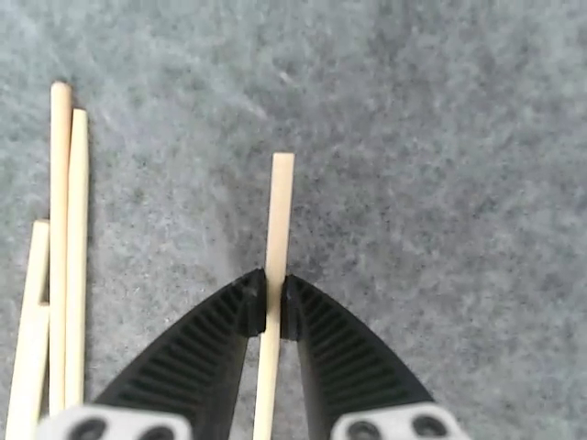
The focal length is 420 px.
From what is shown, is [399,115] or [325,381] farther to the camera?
[399,115]

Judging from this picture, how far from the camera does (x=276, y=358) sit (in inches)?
5.08

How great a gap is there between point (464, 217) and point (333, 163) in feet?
0.134

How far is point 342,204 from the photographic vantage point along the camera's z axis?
12.5cm

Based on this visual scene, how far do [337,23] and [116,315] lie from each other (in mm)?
117

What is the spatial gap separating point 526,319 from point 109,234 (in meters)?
0.132

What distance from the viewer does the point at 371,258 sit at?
0.414 feet

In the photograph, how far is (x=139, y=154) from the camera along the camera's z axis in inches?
5.18

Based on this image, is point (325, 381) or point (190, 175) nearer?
point (325, 381)

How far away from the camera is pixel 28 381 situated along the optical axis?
146mm

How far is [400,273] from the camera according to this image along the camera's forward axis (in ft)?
0.413

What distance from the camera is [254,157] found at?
12.6cm

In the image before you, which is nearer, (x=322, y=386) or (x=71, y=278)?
(x=322, y=386)

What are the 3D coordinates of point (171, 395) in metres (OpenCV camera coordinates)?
(-0.024, 0.036, 0.083)

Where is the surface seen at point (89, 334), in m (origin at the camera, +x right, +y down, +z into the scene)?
(-0.070, 0.041, 0.145)

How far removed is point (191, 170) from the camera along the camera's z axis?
0.426 ft

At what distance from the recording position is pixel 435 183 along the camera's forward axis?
12.0 cm

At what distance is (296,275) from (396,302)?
0.032 m

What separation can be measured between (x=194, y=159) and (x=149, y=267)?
0.039 meters

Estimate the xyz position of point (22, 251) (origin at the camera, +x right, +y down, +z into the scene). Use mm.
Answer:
(-92, 12, 143)

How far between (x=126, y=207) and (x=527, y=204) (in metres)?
0.121
